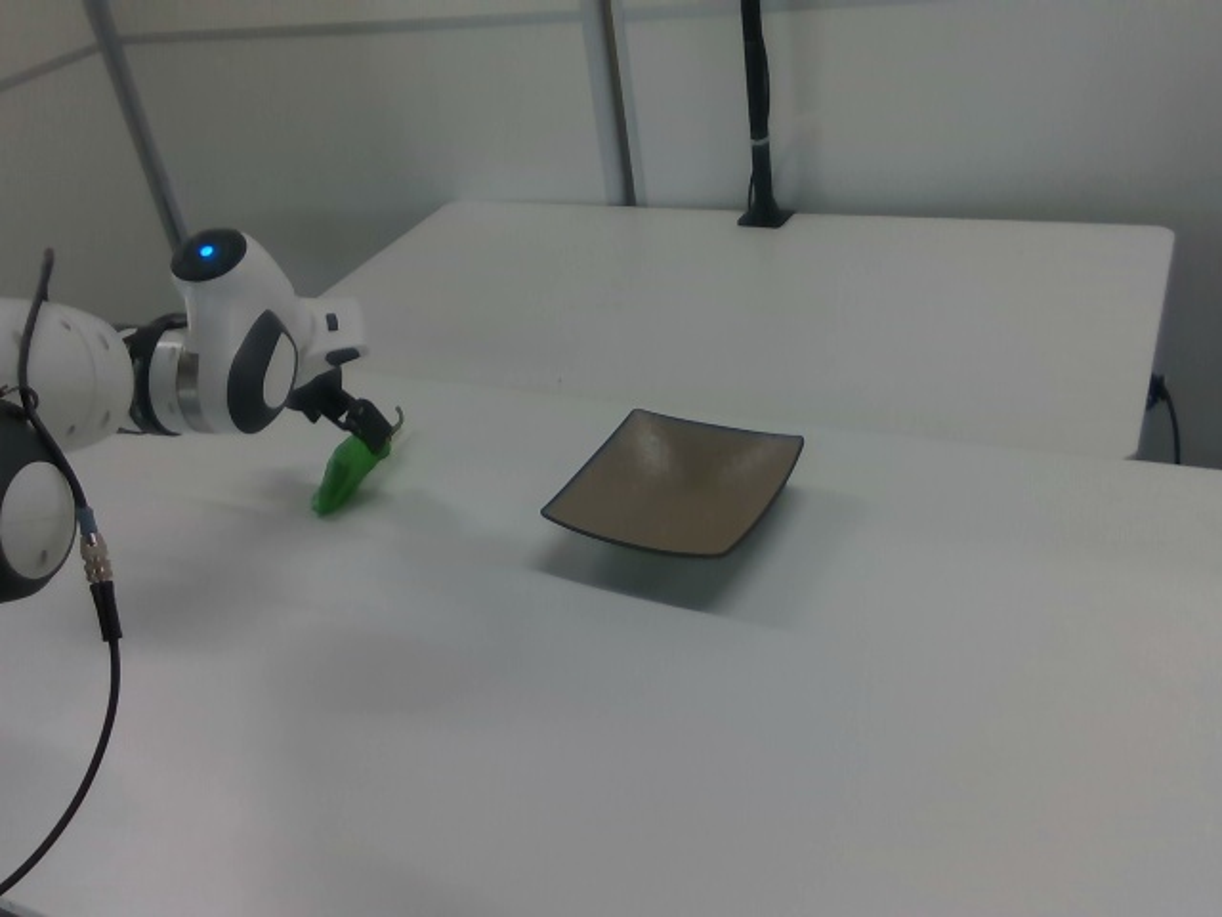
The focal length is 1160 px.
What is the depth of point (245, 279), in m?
1.029
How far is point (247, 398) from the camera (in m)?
1.026
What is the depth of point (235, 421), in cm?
103.1
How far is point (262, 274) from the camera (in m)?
1.049
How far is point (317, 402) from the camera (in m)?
1.211
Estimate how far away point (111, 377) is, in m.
0.813
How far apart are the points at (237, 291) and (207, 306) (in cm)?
2.9
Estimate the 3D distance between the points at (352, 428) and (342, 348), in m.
0.141
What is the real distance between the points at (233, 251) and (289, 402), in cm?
21.4
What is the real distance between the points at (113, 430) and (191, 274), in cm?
22.9
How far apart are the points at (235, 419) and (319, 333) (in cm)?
15.6
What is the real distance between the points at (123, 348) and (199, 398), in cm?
18.6
